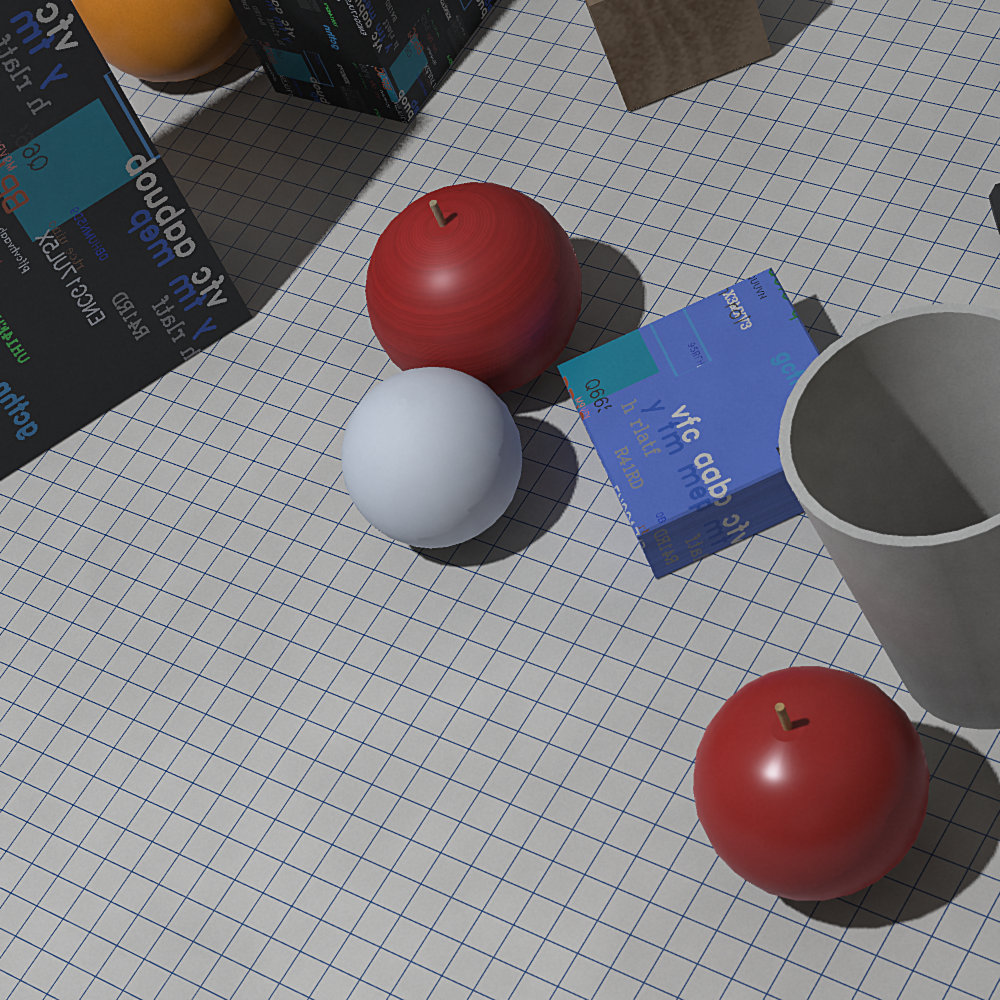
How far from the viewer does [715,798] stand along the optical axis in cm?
71.2

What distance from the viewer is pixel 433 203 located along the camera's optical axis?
83.8 cm

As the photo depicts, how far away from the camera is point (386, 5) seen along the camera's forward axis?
37.20 inches

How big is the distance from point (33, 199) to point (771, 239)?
9.54 inches

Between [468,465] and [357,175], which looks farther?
[357,175]

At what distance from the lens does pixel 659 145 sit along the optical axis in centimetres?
93.1

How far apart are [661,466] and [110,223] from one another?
0.207m

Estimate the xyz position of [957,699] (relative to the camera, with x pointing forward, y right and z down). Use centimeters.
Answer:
(74.2, 12.7, 5.5)

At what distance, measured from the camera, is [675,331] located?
846mm

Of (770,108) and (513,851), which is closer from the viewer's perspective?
(513,851)

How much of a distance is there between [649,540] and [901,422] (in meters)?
0.101

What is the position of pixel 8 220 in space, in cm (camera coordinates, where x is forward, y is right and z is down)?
(86.3, -15.8, -9.0)

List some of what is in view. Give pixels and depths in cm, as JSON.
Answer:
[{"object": "ball", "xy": [431, 457], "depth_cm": 81.1}]

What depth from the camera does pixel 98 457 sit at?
3.027 feet

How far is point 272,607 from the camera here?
33.85 inches

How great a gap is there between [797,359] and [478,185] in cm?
12.0

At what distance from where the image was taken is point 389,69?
0.956 m

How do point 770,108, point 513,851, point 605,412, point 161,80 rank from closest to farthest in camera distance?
point 513,851
point 605,412
point 770,108
point 161,80
